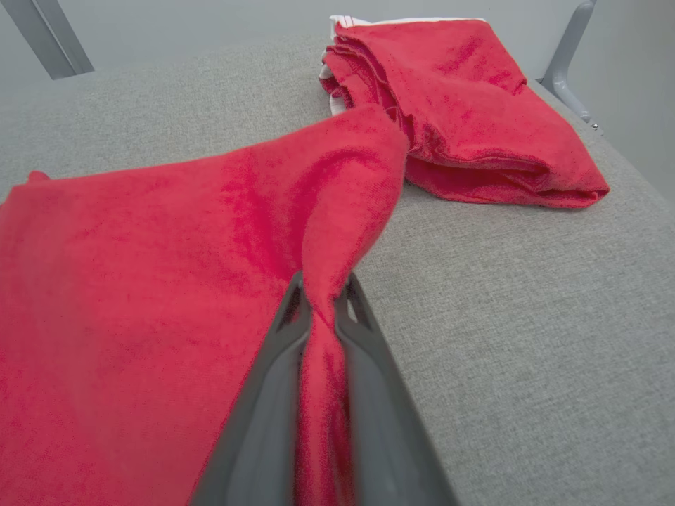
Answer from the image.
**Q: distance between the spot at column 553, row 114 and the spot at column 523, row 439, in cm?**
20.1 centimetres

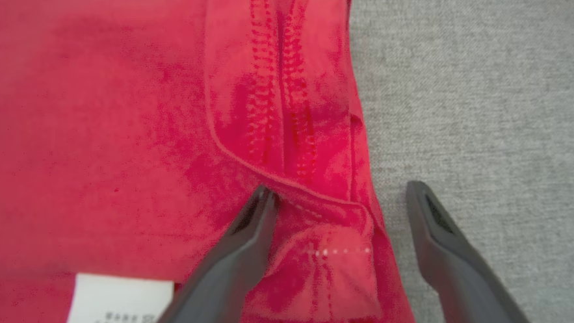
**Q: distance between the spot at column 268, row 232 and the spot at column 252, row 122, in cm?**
3.1 centimetres

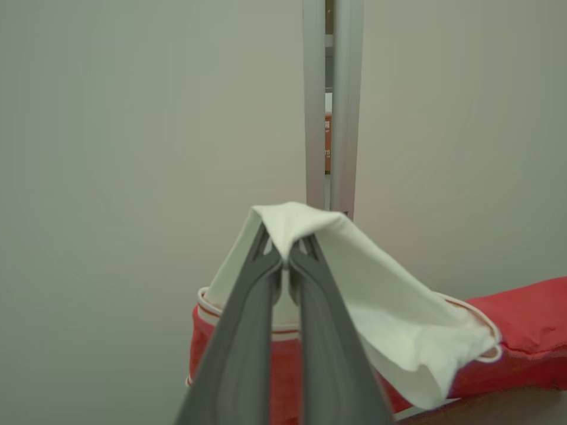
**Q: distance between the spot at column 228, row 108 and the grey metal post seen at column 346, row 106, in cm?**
16.2 centimetres

